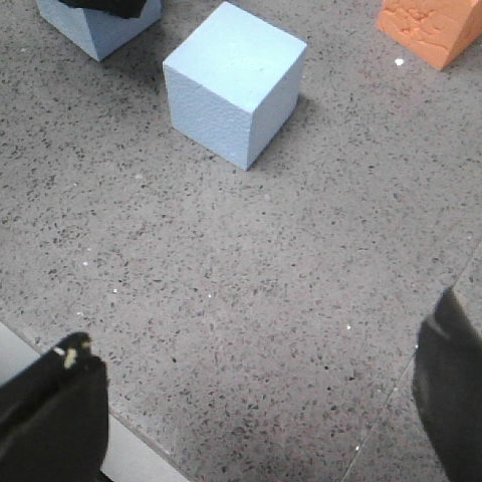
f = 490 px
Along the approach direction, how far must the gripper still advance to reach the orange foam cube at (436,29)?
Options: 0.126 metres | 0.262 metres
0.262 metres

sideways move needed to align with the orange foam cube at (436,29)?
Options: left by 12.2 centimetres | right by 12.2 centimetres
right by 12.2 centimetres

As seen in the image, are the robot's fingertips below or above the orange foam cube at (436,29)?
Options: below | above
below

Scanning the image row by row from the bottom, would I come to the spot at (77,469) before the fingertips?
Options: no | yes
yes

